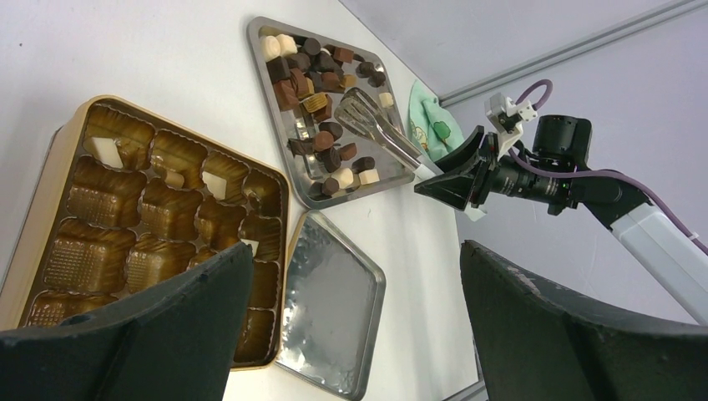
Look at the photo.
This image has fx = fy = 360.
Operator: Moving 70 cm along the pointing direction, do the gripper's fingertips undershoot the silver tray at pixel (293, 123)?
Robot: No.
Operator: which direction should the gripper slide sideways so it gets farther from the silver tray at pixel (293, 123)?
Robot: Right.
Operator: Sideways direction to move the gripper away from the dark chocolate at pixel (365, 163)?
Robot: Left.
